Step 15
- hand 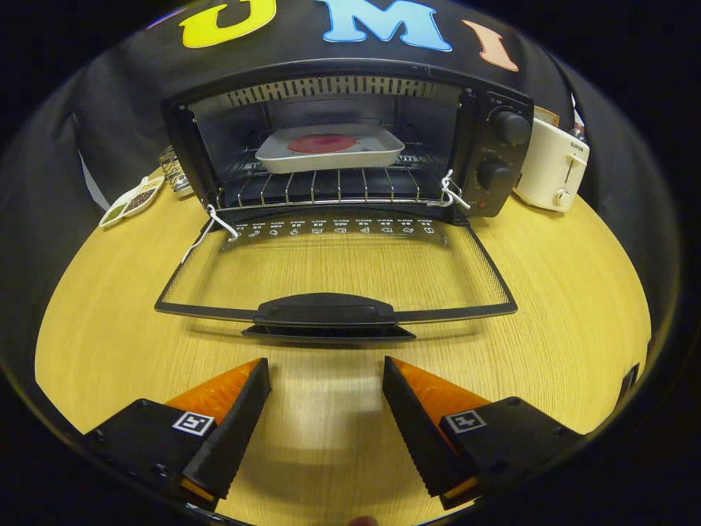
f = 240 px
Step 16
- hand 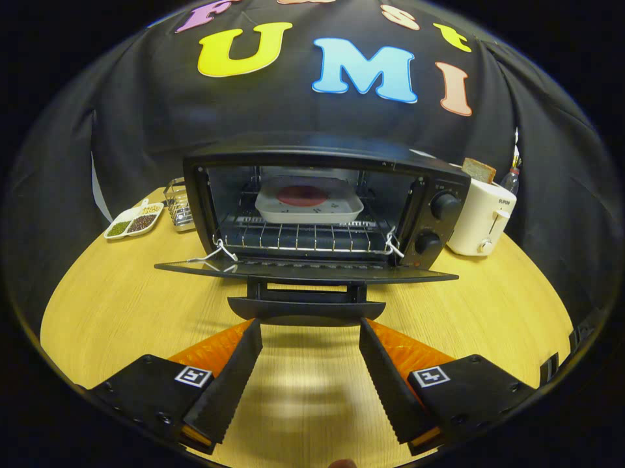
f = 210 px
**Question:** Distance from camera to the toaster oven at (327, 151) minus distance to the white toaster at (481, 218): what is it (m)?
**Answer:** -0.122 metres

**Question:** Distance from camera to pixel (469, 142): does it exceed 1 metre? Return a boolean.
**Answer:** false

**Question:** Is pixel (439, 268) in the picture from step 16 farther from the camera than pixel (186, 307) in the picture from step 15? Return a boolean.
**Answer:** true

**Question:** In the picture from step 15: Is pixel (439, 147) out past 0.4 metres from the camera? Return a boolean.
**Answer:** false

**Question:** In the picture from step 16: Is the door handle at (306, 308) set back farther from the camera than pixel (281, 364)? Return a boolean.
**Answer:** false

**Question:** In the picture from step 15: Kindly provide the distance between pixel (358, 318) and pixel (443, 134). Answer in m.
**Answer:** 0.216 metres

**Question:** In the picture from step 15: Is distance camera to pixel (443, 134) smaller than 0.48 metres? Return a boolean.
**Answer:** true

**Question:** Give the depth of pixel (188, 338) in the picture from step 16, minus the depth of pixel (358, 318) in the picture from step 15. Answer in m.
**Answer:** 0.057 metres

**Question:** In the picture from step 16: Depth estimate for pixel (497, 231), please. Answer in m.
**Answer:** 0.286 metres

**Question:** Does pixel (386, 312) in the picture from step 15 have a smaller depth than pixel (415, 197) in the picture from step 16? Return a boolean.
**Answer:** true

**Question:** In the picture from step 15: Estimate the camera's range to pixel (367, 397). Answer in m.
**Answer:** 0.134 metres

